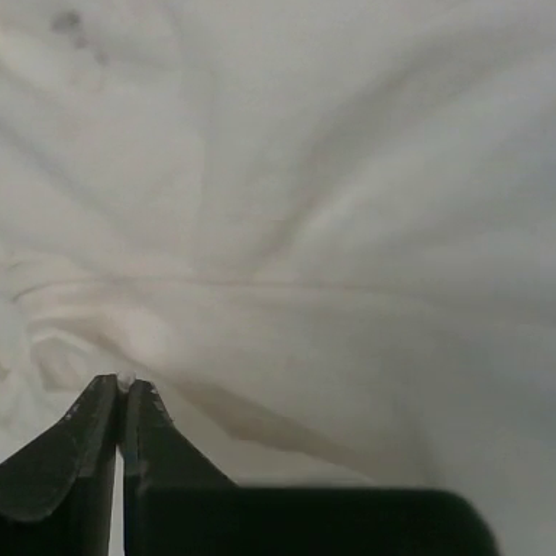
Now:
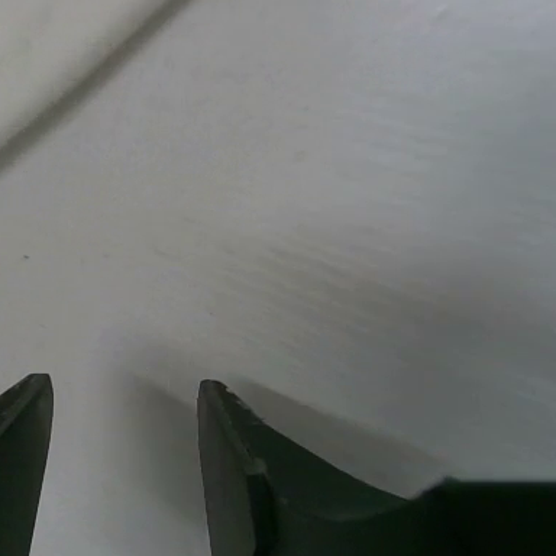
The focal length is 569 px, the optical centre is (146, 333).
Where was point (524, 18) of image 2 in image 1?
[195, 37]
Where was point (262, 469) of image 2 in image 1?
on the gripper
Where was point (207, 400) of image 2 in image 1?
on the gripper
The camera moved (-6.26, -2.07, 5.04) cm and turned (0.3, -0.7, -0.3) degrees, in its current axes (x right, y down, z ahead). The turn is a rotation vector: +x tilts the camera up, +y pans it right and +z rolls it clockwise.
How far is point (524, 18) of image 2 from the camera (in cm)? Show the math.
In image 1: (195, 37)
Lens distortion: too large to triangulate
Depth: about 11.9 cm
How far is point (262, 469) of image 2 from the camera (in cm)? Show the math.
In image 1: it moves with the camera, so can't triangulate
Depth: about 8.7 cm
